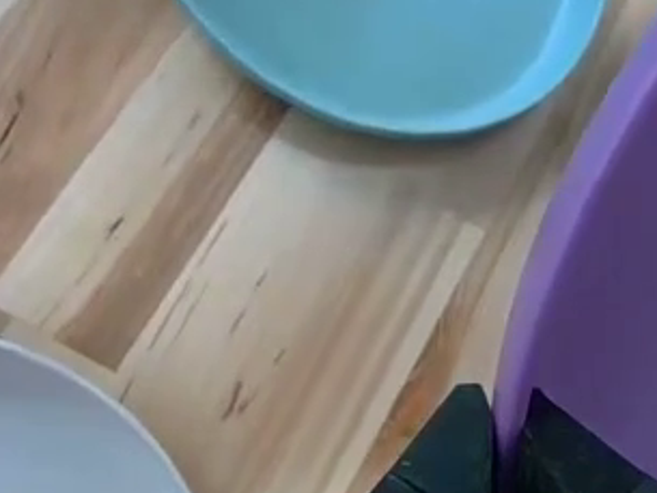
### Guess how far the spot at pixel [561, 386] is from the lens. Measure in cm. Round it. Leave out the unit.
10

### What's the range from the camera to the spot at pixel [619, 328]? Measure in cm. Round it. Leave out the unit.
10

### Is the separation between the spot at pixel [309, 459] and the camera under 40 cm? Reply YES or NO.
YES

### I want the one farther from the camera, the spot at pixel [263, 420] or the spot at pixel [453, 403].
spot at pixel [263, 420]

### How much farther away does the spot at pixel [485, 308] sit than the spot at pixel [623, 95]? Measure in cm. Round it. Leave out the unit.
19

### Between the spot at pixel [619, 328] and the spot at pixel [623, 95], what's the distance? Measure in cm. Round it. Leave out the unit.
4

